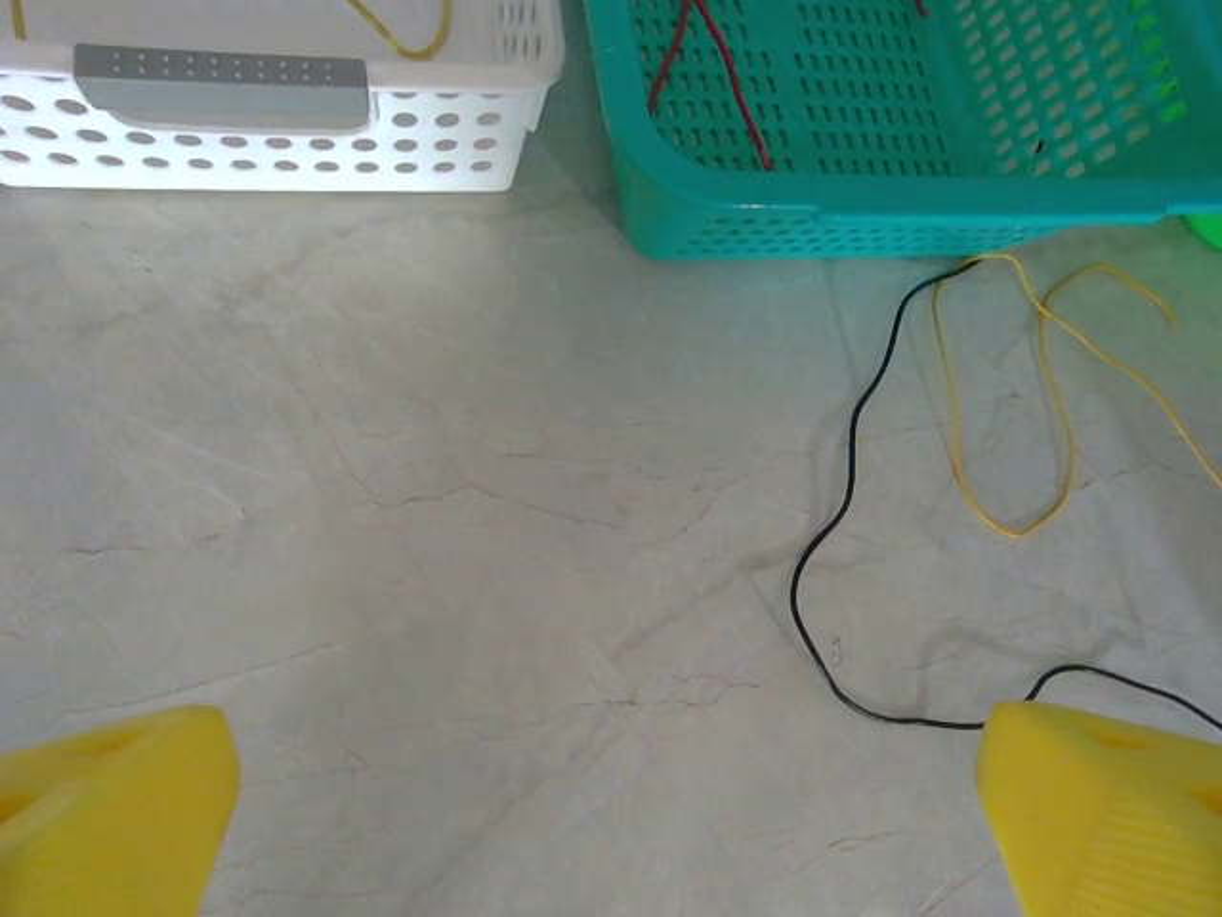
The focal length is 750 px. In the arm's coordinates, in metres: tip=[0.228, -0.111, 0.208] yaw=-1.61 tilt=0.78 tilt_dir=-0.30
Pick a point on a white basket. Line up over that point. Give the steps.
White basket: pixel (287, 144)
Where the gripper would land: (471, 705)
Offset right in the picture ≈ -0.078 m
Offset up in the picture ≈ 0.190 m
Picture right, in the arm's axes = (cos(yaw), sin(yaw)) = (cos(-1.61), sin(-1.61)) = (-0.039, -0.999)
Picture up, in the arm's axes = (-sin(yaw), cos(yaw)) = (0.999, -0.039)
Move = offset right * picture right + offset up * picture up = -0.078 * (-0.039, -0.999) + 0.190 * (0.999, -0.039) = (0.193, 0.071) m
Goal = tip + move = (0.228, -0.111) + (0.193, 0.071) = (0.421, -0.040) m
Length of the move = sqrt(0.193^2 + 0.071^2) = 0.206 m
Lined up before moving (within 0.02 m)? 0.206 >= 0.02, so no
